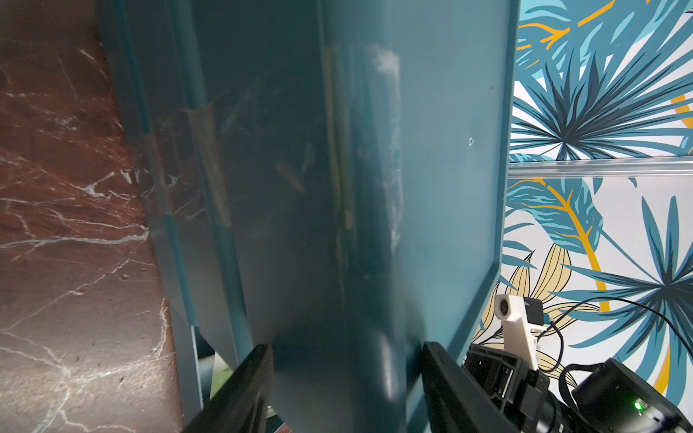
[INFO] farther-by the spot at pixel (171,311) vs the spot at pixel (447,360) (inches): 5.3
[INFO] measured depth of the spot at pixel (628,195) (inches): 23.0
[INFO] the spot at pixel (265,388) distance to camera (inches): 3.5
[INFO] deeper of the spot at pixel (575,25) and the spot at pixel (488,14): spot at pixel (575,25)
